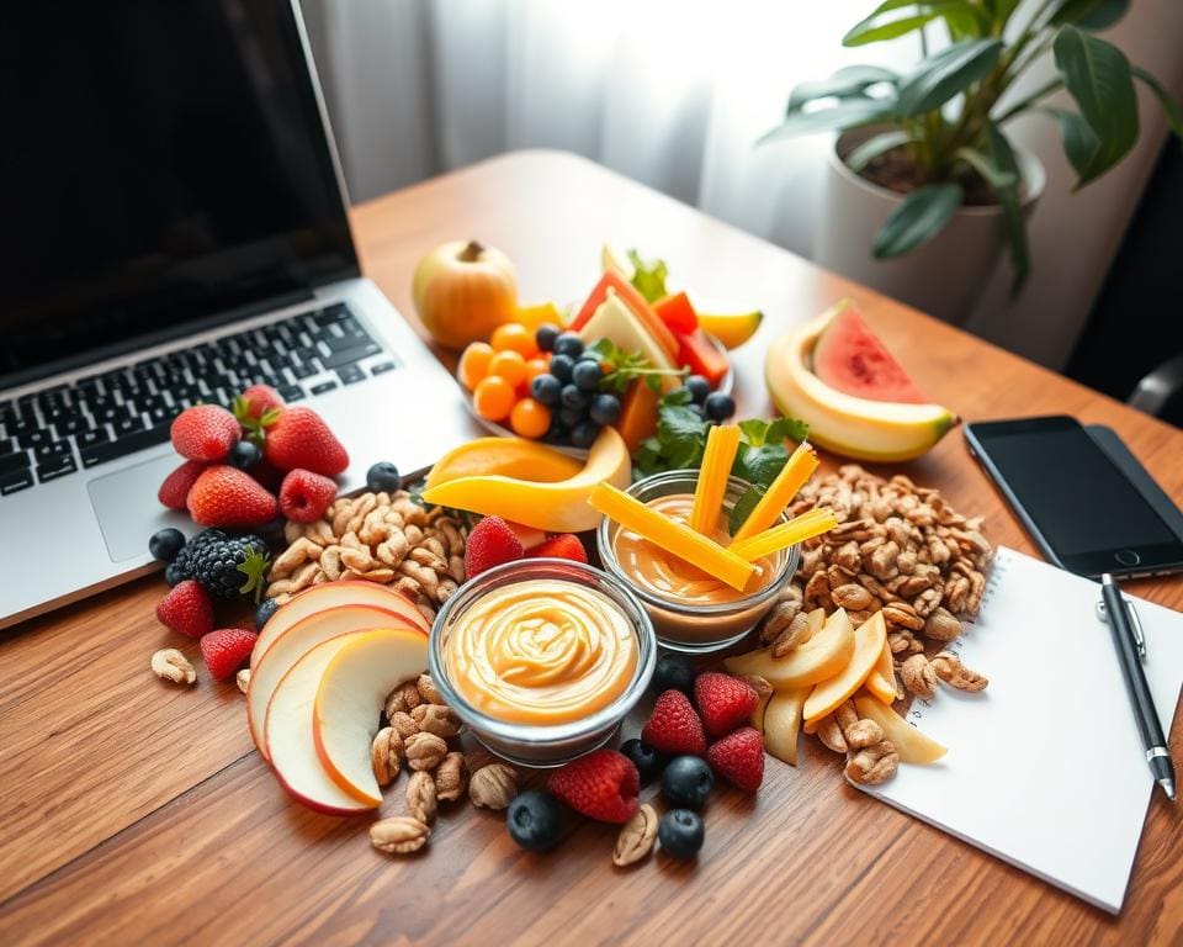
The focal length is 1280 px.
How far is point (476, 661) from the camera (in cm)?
52.8
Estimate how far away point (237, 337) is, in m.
0.740
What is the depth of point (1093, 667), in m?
0.585
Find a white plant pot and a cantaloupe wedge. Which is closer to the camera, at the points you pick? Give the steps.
White plant pot: at (929, 263), depth: about 91.4 cm
Cantaloupe wedge: at (544, 497), depth: about 60.8 cm
Comparison: 60.8 < 91.4
Answer: cantaloupe wedge
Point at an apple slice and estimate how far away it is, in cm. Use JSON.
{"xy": [333, 601], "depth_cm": 57.0}
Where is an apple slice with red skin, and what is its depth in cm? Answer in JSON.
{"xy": [361, 703], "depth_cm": 54.4}
